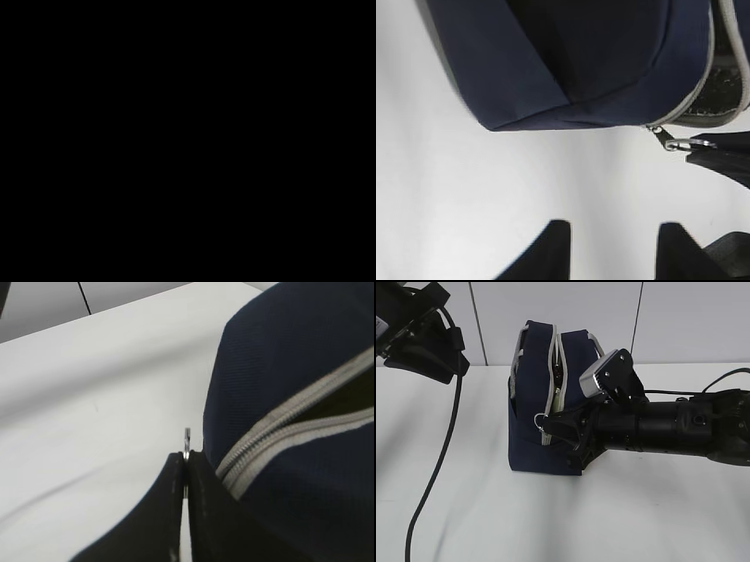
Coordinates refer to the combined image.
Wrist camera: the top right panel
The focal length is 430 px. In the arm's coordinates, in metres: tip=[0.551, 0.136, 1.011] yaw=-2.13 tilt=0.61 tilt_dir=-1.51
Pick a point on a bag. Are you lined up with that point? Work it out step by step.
Bag: at (586, 45)
Where the gripper would land if lowered straight down: (459, 193)
Error right in the image ≈ 0.028 m
Error up in the image ≈ 0.084 m
Image right, in the arm's axes = (cos(yaw), sin(yaw)) = (cos(-2.13), sin(-2.13)) = (-0.531, -0.848)
Image up, in the arm's axes = (-sin(yaw), cos(yaw)) = (0.848, -0.531)
Move = error right * image right + error up * image up = 0.028 * (-0.531, -0.848) + 0.084 * (0.848, -0.531) = (0.056, -0.068) m
New position = tip + move = (0.551, 0.136) + (0.056, -0.068) = (0.607, 0.068) m
Length of the move = sqrt(0.056^2 + (-0.068)^2) = 0.088 m
Lined up (within 0.02 m)? 0.088 >= 0.02, so no
